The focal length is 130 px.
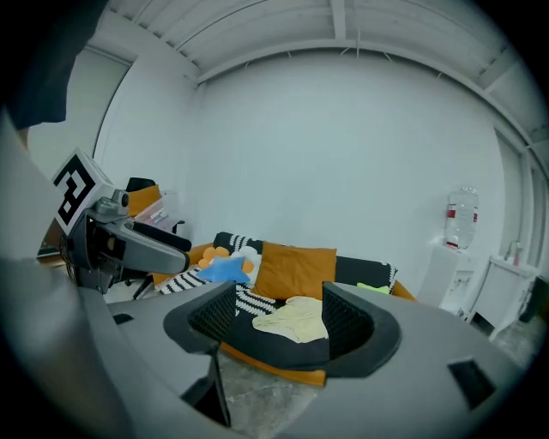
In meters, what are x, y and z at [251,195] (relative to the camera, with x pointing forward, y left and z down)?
(1.089, 0.201, -0.206)

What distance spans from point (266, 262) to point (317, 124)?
1107 millimetres

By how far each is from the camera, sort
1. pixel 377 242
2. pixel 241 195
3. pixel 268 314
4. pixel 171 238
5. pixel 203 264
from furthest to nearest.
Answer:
pixel 241 195, pixel 203 264, pixel 377 242, pixel 268 314, pixel 171 238

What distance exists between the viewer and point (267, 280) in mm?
769

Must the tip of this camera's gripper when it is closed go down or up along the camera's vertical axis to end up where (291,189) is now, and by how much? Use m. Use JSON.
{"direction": "up", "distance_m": 0.276}

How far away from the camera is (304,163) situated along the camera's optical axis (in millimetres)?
922

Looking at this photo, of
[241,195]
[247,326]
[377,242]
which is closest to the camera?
[247,326]

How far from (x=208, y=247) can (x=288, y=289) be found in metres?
0.79

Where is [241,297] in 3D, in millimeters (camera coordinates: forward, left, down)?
(700, 204, 478)

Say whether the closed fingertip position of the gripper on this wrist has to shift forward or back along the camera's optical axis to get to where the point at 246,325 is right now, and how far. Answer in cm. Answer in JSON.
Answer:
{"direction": "forward", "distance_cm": 41.3}

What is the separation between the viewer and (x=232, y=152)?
1129 millimetres

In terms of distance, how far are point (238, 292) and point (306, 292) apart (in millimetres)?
418

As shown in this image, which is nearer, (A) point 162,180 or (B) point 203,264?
(B) point 203,264

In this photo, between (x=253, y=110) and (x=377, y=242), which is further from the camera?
(x=253, y=110)

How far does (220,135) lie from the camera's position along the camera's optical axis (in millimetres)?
1162

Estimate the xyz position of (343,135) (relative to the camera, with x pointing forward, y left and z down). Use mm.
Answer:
(806, -512, -631)

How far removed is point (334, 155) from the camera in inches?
33.36

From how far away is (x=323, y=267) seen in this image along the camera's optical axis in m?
0.76

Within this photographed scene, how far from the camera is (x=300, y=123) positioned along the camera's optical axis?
0.90 m

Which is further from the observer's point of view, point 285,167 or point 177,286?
point 285,167

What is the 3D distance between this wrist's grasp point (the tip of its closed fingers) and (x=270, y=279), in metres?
0.73

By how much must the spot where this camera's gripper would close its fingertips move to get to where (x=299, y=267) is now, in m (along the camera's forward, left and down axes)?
(0.662, -0.159, 0.251)

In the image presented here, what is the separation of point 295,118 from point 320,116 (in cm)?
20.3

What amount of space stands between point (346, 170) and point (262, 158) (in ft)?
2.20

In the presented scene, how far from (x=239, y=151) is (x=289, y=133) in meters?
0.48

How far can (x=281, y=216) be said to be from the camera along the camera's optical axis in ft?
3.32

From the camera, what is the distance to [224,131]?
3.755 ft
